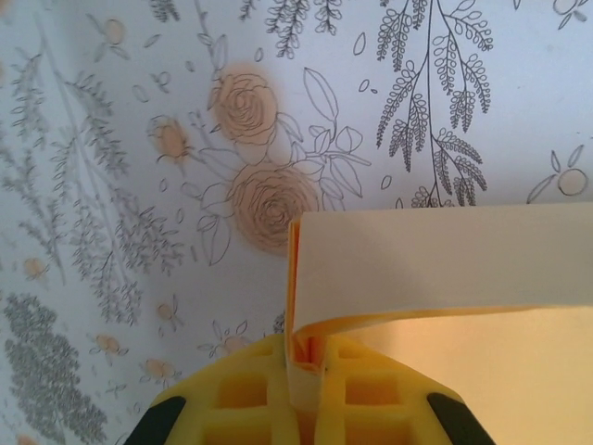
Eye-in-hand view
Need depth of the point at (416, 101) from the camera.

The camera is 12.0 cm from the point at (416, 101).

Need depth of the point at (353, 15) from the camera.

The camera is 11.8 cm from the point at (353, 15).

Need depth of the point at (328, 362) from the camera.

The camera is 7.6 cm from the point at (328, 362).

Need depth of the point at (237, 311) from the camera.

The camera is 17.4 cm from the point at (237, 311).

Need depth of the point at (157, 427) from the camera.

The camera is 5.5 cm from the point at (157, 427).

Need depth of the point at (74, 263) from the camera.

The camera is 20.0 cm from the point at (74, 263).

